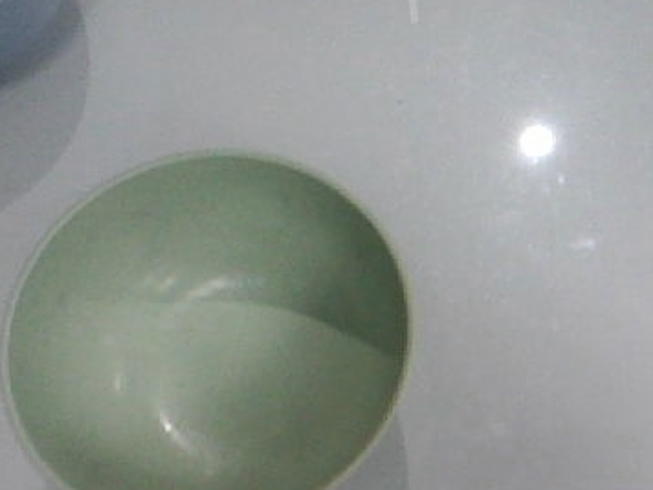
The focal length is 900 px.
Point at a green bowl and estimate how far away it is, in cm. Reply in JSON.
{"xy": [208, 331], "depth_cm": 34.4}
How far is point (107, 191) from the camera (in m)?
0.305
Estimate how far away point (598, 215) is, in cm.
36.6
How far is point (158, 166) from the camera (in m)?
0.306
